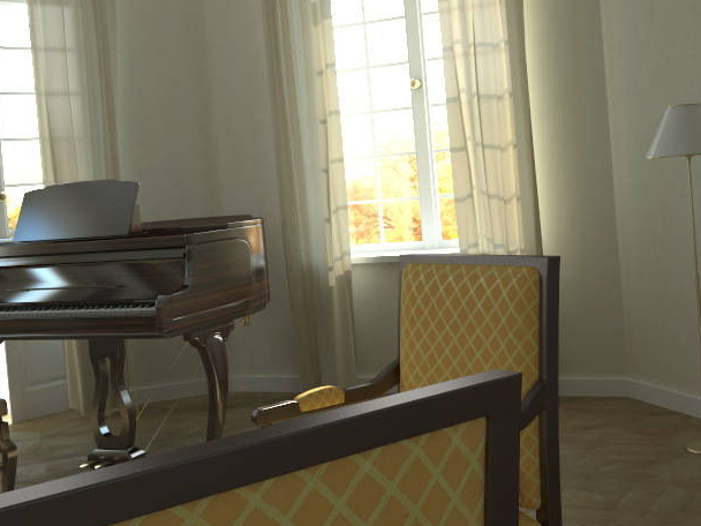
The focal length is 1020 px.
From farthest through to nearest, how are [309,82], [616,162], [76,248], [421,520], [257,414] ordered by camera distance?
[309,82] > [616,162] > [76,248] > [257,414] > [421,520]

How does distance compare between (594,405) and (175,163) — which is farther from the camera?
(175,163)

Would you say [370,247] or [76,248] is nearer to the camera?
[76,248]

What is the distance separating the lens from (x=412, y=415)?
112cm

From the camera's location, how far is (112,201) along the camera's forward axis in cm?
493

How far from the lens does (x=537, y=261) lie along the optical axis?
8.93ft

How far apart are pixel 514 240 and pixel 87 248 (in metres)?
2.34

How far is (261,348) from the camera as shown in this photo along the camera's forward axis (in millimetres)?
6811

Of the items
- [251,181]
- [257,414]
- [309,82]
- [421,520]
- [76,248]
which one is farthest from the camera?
[251,181]

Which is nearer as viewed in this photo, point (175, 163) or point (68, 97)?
point (68, 97)

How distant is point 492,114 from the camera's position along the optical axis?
5.72 metres

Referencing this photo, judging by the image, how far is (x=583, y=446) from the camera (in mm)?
4818

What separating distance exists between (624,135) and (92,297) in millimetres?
2905

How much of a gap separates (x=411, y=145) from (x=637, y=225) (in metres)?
1.65

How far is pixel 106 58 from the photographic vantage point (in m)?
6.39

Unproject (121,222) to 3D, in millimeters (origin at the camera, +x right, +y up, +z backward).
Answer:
(-1076, 195, -4859)

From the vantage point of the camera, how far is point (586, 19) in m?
5.62

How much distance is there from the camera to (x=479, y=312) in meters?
2.86

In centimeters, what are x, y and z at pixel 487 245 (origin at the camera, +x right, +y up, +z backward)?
(80, 10, -595)

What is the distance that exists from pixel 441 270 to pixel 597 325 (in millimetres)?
2999

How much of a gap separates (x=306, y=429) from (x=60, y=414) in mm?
5969

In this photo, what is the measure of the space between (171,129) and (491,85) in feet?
7.35

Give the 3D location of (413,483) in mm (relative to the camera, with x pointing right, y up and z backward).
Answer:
(70, -244, -1148)
